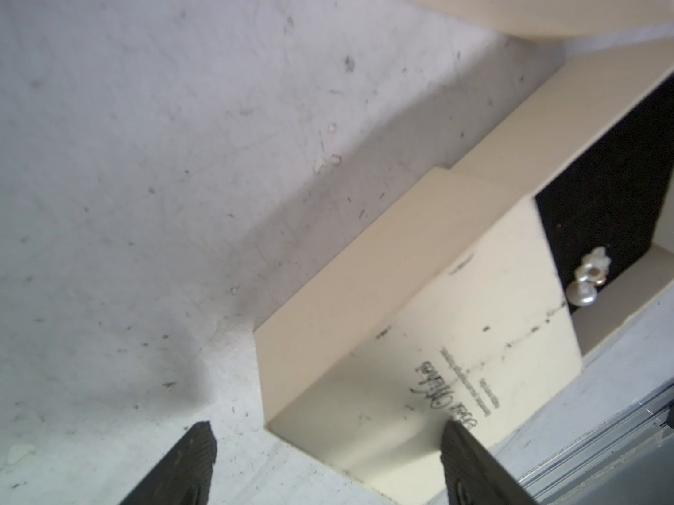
To center the drawer at (563, 129) on the gripper's axis, what sideways and vertical motion is required in m? Count right and up as positive.
Answer:
(+0.062, +0.083)
Estimate the distance from the camera to the drawer at (563, 129). Give it in m.
Answer:
0.074
